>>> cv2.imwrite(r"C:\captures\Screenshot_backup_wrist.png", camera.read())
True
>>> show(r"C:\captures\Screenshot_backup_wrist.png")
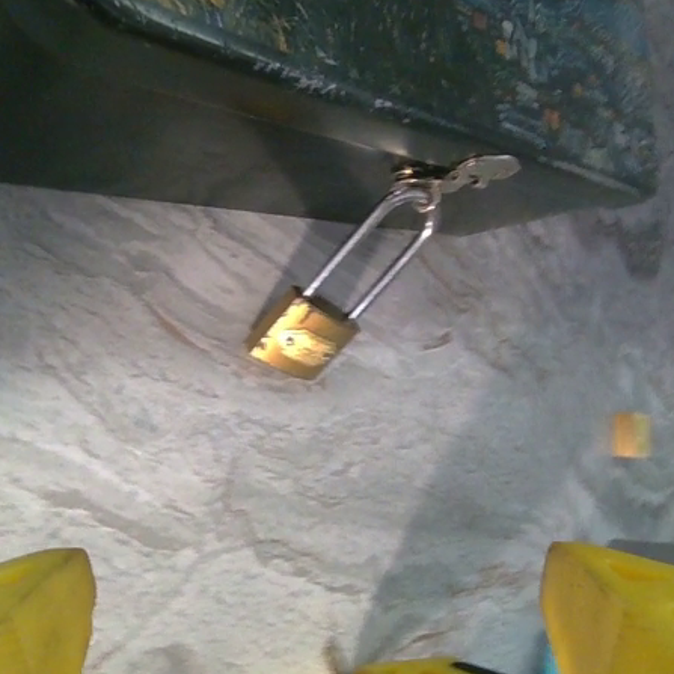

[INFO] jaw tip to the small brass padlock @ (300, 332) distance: 104 mm
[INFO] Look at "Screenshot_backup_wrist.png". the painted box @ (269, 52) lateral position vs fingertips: 8 mm left
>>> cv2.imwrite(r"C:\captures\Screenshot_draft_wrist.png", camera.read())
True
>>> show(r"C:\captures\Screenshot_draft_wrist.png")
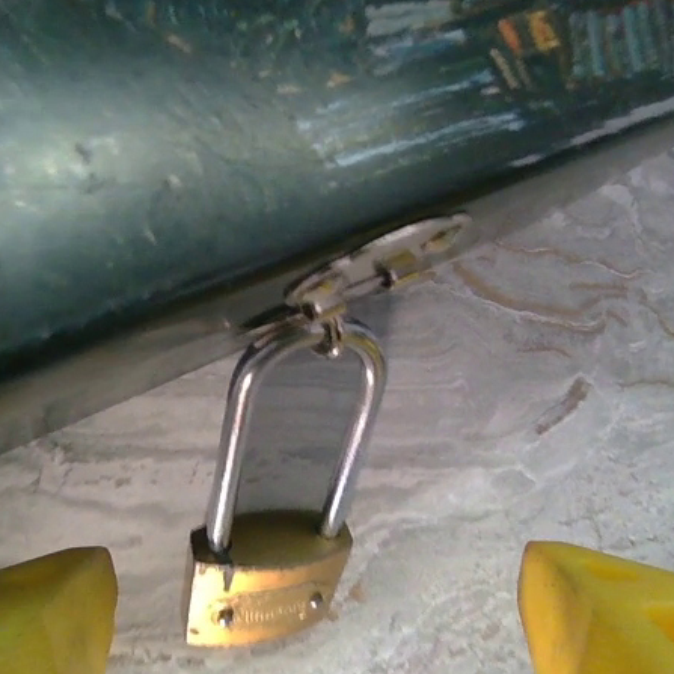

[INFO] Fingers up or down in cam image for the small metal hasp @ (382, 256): Up
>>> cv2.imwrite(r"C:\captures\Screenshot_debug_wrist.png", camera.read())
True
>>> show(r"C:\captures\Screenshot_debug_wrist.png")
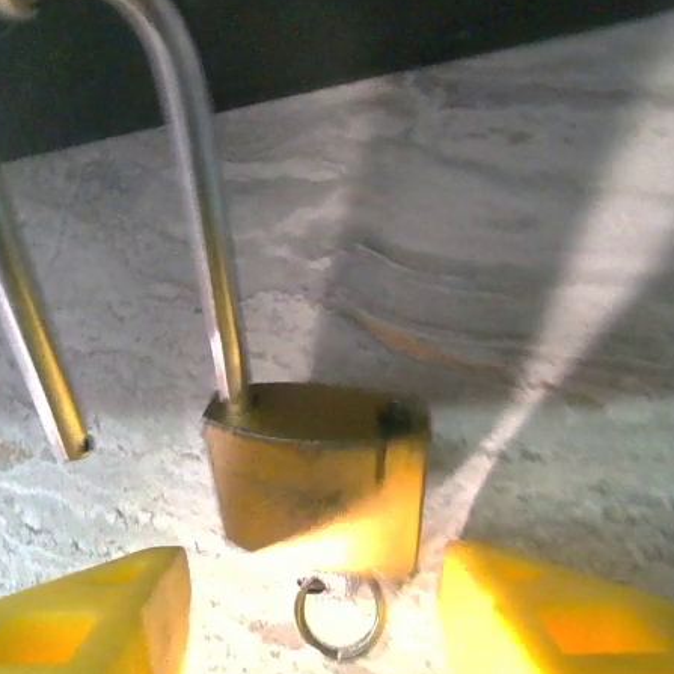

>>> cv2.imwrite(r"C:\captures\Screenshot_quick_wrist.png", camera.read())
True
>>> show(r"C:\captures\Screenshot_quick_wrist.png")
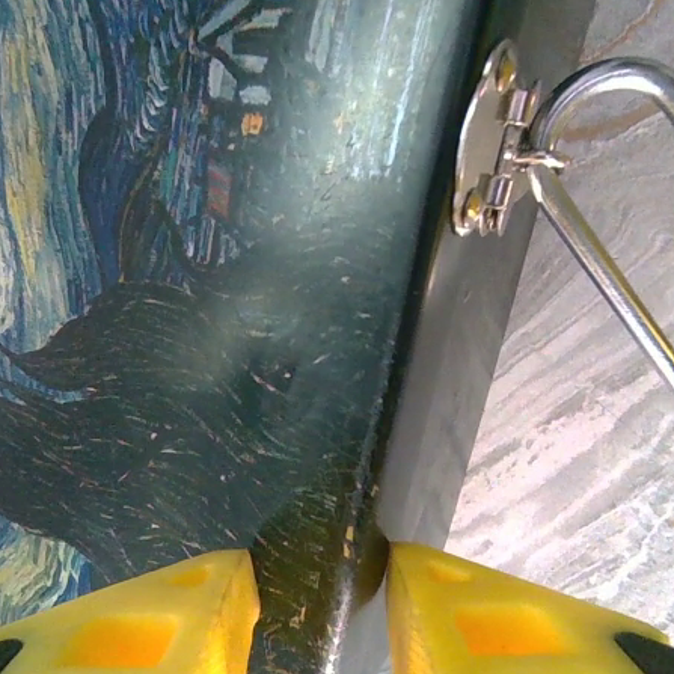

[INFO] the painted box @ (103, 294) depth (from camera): 96 mm
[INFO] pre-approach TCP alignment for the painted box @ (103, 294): 35 mm left / 39 mm up
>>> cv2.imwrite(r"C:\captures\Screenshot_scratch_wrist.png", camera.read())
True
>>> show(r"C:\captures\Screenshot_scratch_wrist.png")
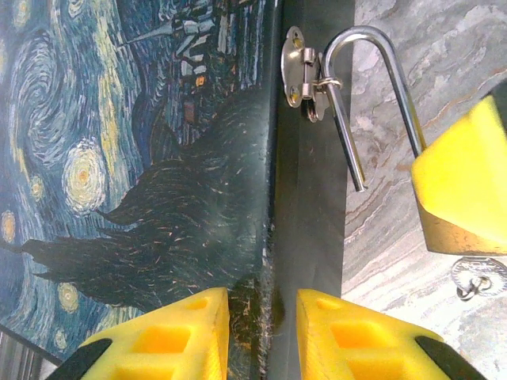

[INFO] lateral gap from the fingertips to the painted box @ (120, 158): 55 mm left
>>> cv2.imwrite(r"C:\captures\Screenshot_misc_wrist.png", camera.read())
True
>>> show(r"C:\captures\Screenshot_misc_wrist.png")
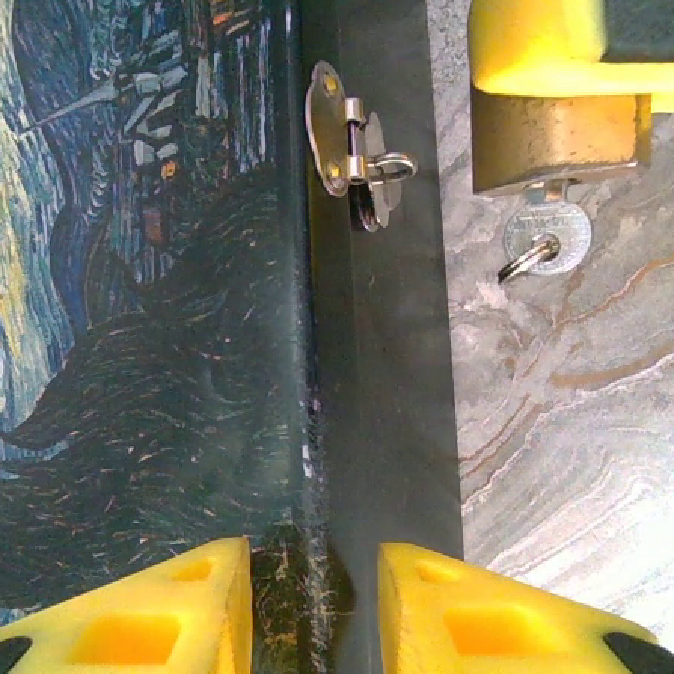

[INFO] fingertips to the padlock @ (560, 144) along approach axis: 28 mm
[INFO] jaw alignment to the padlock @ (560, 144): 38 mm right / 62 mm up
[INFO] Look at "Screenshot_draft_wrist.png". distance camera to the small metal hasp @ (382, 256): 60 mm
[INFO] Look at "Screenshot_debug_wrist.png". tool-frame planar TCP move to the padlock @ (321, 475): 1 mm right / 25 mm up
